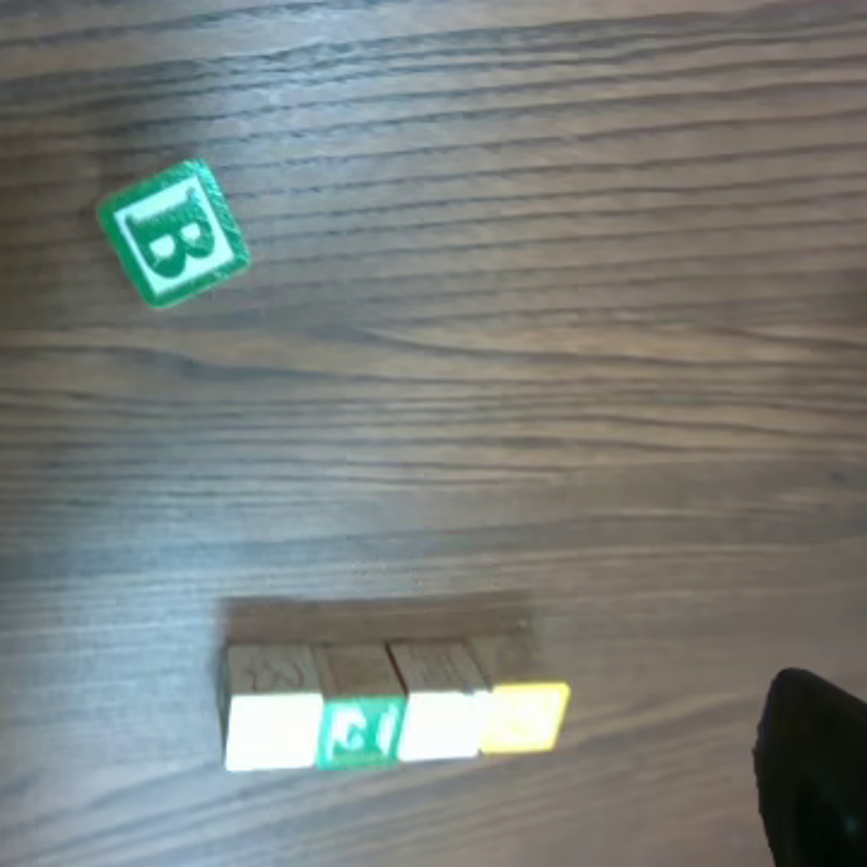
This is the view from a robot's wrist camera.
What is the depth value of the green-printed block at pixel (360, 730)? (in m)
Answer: 0.266 m
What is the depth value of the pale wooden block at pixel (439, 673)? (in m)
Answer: 0.279 m
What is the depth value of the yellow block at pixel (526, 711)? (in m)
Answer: 0.280 m
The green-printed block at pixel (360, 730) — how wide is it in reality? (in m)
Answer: 0.028 m
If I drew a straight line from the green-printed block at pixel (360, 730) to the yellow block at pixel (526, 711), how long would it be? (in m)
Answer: 0.062 m
